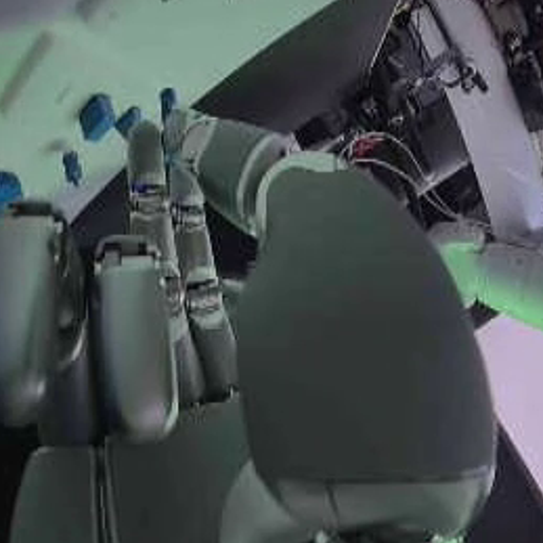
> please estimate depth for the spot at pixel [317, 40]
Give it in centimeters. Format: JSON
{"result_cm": 27.8}
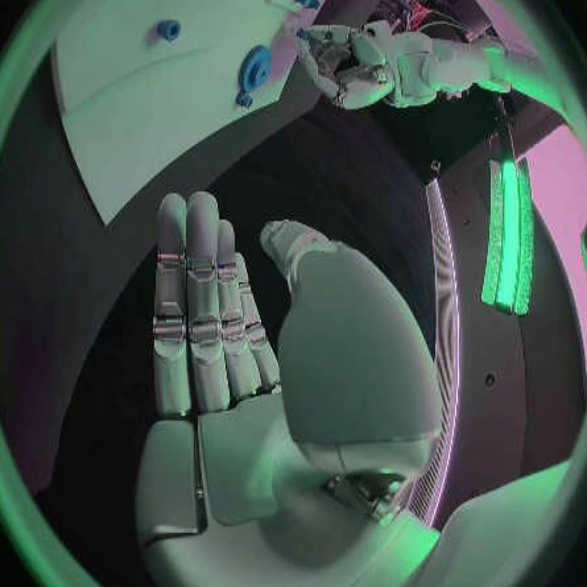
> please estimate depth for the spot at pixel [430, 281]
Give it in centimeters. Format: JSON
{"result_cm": 170.1}
